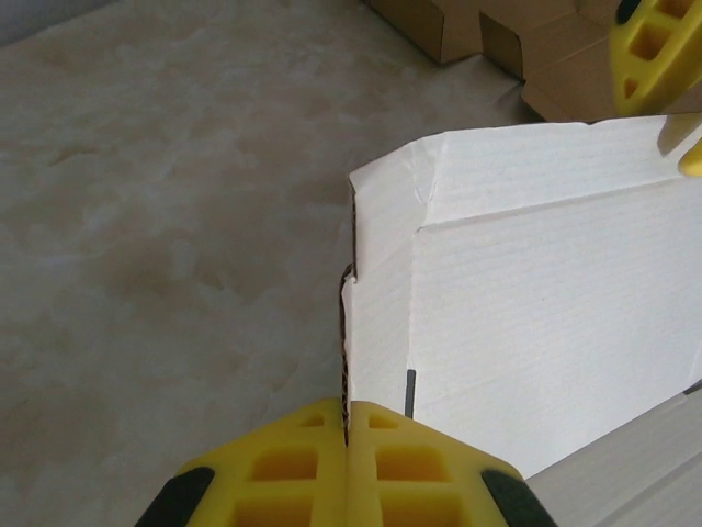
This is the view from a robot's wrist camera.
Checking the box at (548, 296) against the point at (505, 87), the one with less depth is the box at (548, 296).
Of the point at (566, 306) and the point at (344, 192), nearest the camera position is the point at (566, 306).
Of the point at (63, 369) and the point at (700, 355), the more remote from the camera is the point at (700, 355).
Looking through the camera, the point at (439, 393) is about 15 centimetres away.
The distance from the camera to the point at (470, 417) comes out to 16 centimetres.
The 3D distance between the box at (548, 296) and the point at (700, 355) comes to 15 centimetres.
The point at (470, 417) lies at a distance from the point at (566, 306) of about 6 centimetres.
